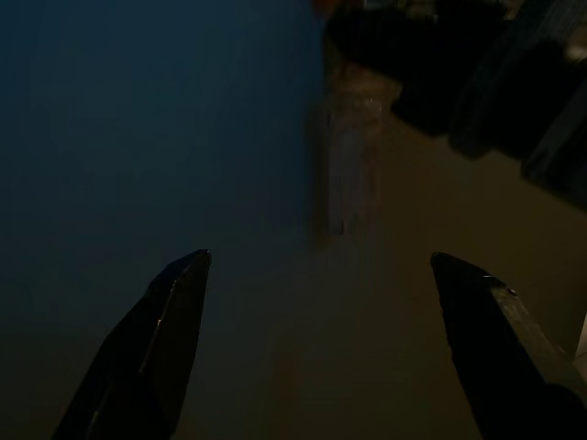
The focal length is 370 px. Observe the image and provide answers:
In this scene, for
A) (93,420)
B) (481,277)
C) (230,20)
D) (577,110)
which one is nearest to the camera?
(93,420)

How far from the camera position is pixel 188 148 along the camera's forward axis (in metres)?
0.218

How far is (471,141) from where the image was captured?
14.6 centimetres

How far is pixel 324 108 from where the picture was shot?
0.809 feet

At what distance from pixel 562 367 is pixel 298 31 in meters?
0.221

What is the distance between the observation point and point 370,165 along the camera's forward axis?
0.270 metres

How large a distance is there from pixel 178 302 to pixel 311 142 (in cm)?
18.4

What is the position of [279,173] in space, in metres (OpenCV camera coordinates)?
(-0.009, -0.032, 0.246)

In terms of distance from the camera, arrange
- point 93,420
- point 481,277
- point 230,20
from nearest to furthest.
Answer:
point 93,420 < point 481,277 < point 230,20

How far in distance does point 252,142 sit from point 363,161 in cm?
8.4

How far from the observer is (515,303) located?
0.076 meters

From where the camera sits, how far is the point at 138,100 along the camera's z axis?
201 millimetres

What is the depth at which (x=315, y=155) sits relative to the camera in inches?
9.96

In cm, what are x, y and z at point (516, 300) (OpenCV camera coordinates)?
(4.7, 1.7, 7.7)

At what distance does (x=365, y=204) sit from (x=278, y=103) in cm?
10.1

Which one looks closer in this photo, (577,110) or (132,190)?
(577,110)

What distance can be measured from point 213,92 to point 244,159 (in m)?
0.044

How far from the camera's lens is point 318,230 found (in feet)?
0.884

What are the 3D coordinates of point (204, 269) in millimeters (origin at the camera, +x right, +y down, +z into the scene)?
(-25, 14, 105)

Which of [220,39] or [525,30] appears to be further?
[220,39]

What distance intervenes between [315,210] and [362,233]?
4.8 centimetres

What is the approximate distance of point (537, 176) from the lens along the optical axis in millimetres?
132

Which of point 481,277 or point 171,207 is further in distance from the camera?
point 171,207
